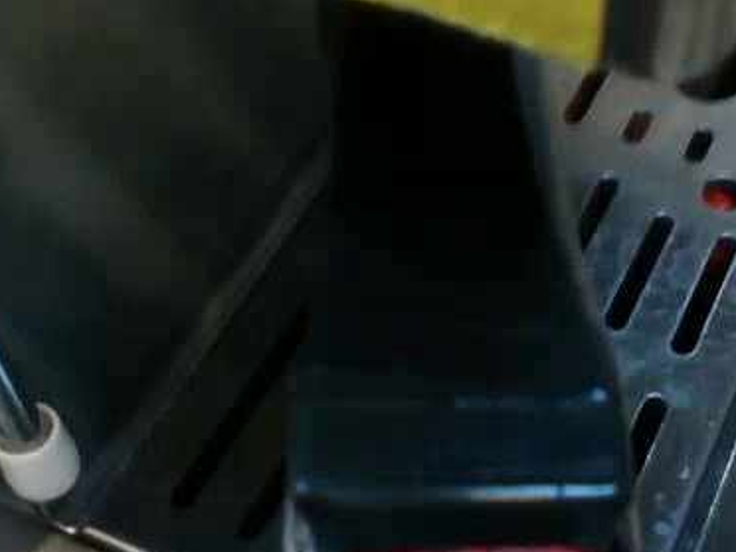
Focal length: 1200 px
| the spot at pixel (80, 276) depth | 0.218 metres |
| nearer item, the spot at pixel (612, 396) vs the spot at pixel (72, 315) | the spot at pixel (612, 396) |
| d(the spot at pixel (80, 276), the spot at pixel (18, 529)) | 0.050 metres |
